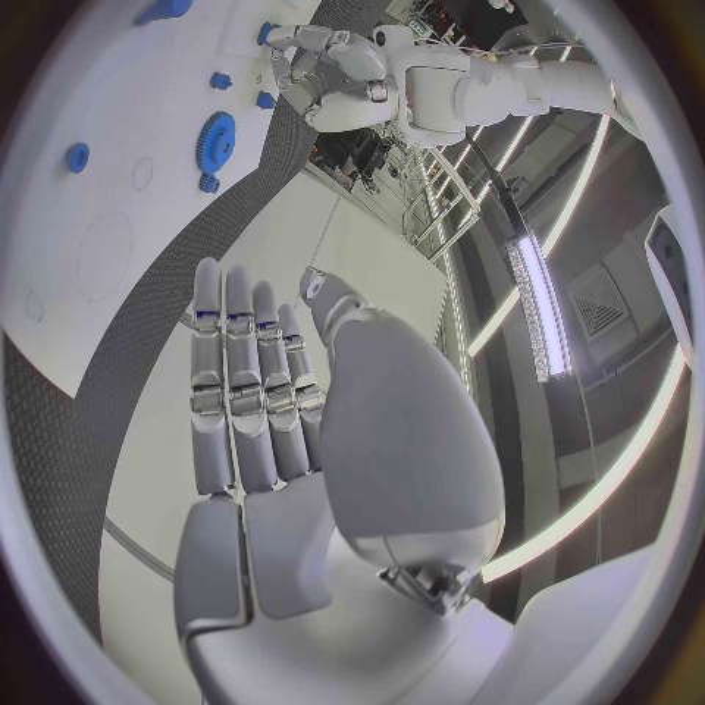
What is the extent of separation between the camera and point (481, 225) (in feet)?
8.389

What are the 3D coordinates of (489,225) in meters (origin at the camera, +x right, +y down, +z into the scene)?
(2.300, -1.634, 2.441)

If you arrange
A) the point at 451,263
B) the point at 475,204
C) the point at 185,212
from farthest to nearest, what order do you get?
the point at 451,263 > the point at 475,204 > the point at 185,212

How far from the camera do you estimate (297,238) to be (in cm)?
122.5

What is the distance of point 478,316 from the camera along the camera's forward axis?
7.569 ft

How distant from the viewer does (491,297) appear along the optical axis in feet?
7.273

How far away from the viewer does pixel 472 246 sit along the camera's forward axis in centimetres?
262.2

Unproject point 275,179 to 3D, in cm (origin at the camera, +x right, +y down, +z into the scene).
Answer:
(-19.0, -37.5, 44.2)

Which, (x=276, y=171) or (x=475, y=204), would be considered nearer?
(x=276, y=171)

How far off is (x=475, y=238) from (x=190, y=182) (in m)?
3.581

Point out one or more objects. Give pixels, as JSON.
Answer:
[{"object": "ceiling strip light", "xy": [536, 301]}]

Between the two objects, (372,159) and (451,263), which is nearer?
(372,159)

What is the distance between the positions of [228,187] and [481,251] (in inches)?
131.64

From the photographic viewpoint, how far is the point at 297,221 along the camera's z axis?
118.8 centimetres

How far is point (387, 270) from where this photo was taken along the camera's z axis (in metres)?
1.264

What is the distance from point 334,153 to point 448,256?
6.330 ft

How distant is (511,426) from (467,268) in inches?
75.80

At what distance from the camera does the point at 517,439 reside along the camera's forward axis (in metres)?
1.621
